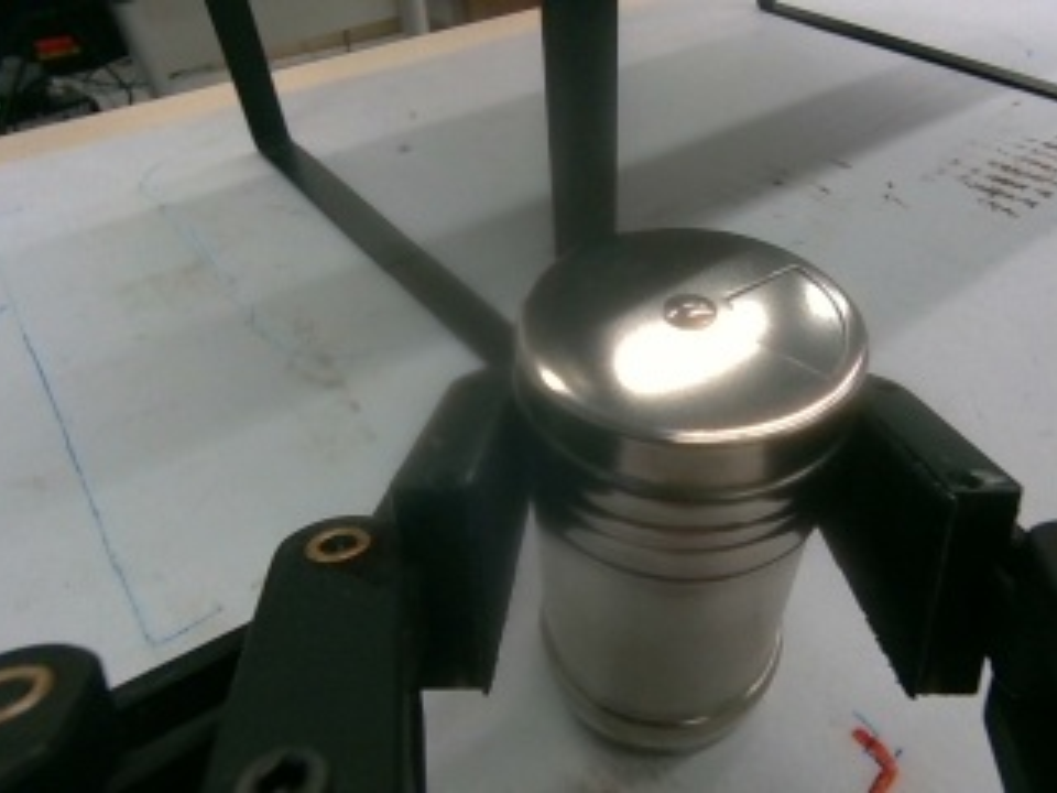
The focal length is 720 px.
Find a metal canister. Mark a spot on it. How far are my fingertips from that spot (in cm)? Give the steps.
Where the fingertips would meet: pixel (663, 445), depth ≈ 11.4 cm
Metal canister: pixel (695, 345), depth ≈ 6.8 cm
Forward = object depth - fingertip depth = 6.8 - 11.4 = -4.6 cm
Right of the fingertips ≈ -0.1 cm
Down from the fingertips ≈ -1.2 cm
Total distance = √(forward² + right² + down²) = √((-4.6)² + (-0.1)² + (-1.2)²) = 4.8 cm
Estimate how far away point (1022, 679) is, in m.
0.067
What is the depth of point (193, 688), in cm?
6.5
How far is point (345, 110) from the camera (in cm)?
31.9
